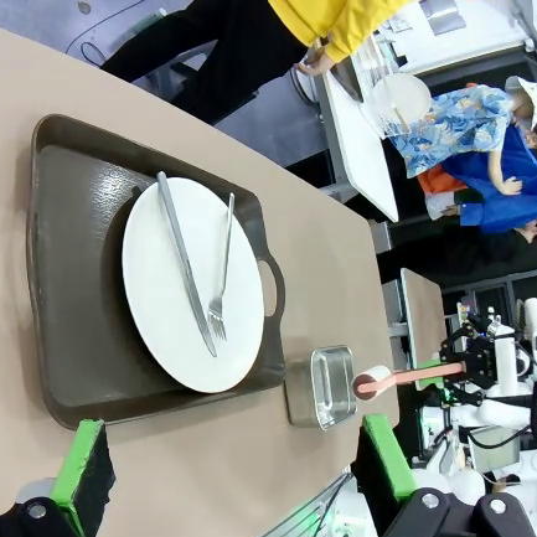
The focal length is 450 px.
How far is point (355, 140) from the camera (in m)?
1.373
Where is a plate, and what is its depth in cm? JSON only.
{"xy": [160, 309], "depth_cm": 46.7}
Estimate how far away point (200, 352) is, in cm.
51.0
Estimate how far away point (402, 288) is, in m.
2.057
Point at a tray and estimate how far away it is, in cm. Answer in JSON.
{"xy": [99, 372], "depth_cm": 40.7}
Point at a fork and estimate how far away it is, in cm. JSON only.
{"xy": [216, 306], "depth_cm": 55.4}
